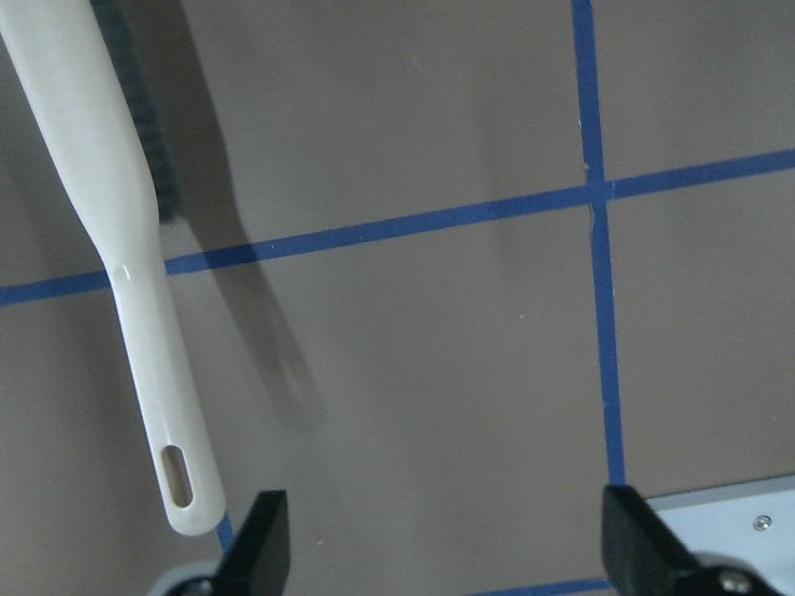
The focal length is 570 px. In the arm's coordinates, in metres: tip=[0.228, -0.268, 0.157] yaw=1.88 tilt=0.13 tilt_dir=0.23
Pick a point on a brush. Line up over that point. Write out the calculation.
Brush: at (54, 40)
Going straight down, the gripper lands at: (425, 337)
Offset right in the picture ≈ -0.151 m
Offset up in the picture ≈ 0.146 m
Picture right, in the arm's axes = (cos(yaw), sin(yaw)) = (cos(1.88), sin(1.88)) = (-0.304, 0.953)
Picture up, in the arm's axes = (-sin(yaw), cos(yaw)) = (-0.953, -0.304)
Move = offset right × picture right + offset up × picture up = -0.151 × (-0.304, 0.953) + 0.146 × (-0.953, -0.304) = (-0.093, -0.188) m
Goal = tip + move = (0.228, -0.268) + (-0.093, -0.188) = (0.135, -0.456) m
Distance to move = √((-0.093)² + (-0.188)²) = 0.210 m
Already lined up (within 0.02 m)? 0.210 ≥ 0.02, so no
